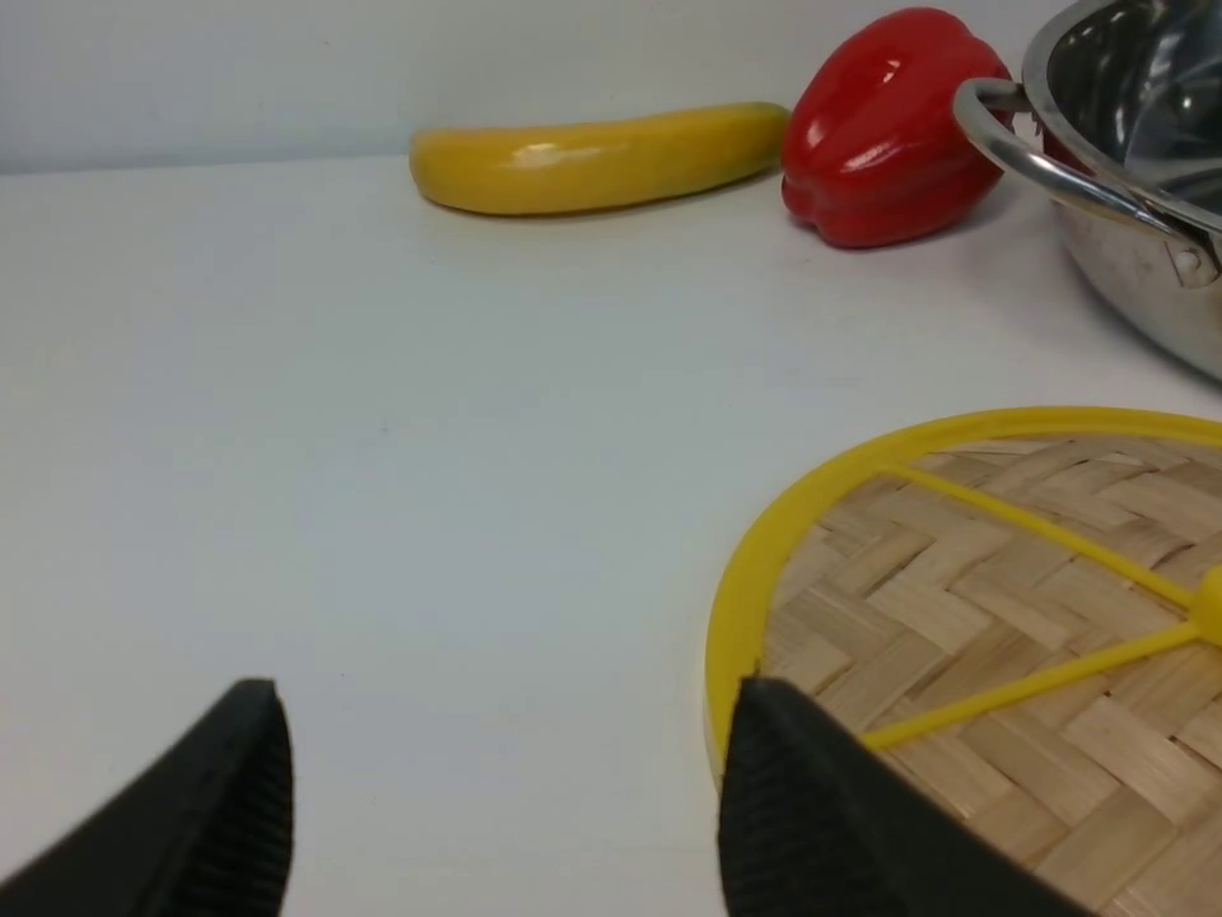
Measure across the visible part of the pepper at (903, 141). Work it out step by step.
Physical size: about 7.8 cm
Opposite edges: (820, 69), (975, 204)
Size in pixels = sqrt((975 - 820)^2 + (204 - 69)^2) = 206 px
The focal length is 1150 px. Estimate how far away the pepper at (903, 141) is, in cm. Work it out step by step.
Distance from the camera = focal length * physical size / size in pixels = 1150 * 7.8 / 206 = 43.5 cm
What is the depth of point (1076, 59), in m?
0.42
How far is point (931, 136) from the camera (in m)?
0.41
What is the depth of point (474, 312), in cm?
43.9
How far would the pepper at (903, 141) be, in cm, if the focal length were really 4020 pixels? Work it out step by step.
Distance from the camera = focal length * physical size / size in pixels = 4020 * 7.8 / 206 = 152.2 cm
